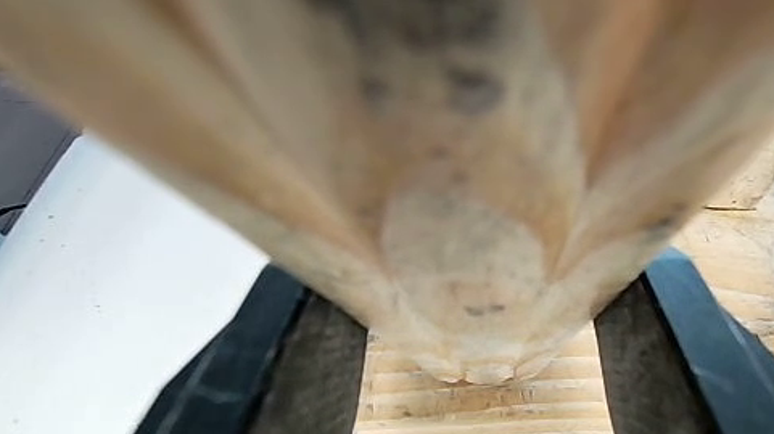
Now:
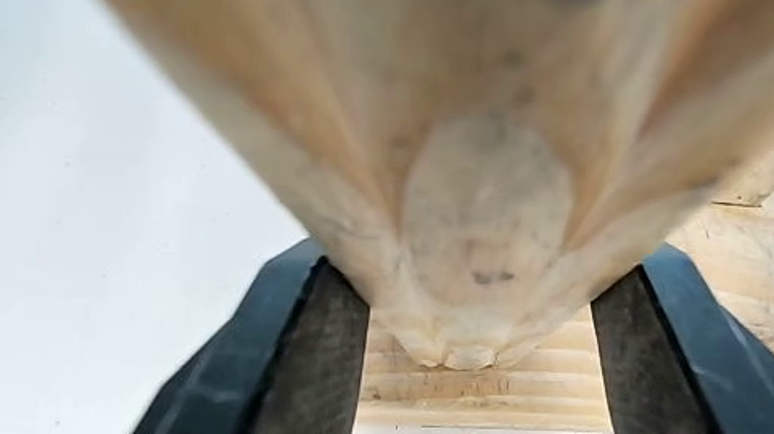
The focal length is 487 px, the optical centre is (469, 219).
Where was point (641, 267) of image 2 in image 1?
on the gripper
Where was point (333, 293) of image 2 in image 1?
on the gripper
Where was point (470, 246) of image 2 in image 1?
moved
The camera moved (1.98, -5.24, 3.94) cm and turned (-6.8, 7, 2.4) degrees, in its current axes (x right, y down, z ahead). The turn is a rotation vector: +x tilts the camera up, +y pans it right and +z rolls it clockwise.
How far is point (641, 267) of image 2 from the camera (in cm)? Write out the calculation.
Same point in image 1: it moves with the camera, so can't triangulate
Depth: about 7.2 cm
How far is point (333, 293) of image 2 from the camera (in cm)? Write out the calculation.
Same point in image 1: it moves with the camera, so can't triangulate
Depth: about 7.4 cm
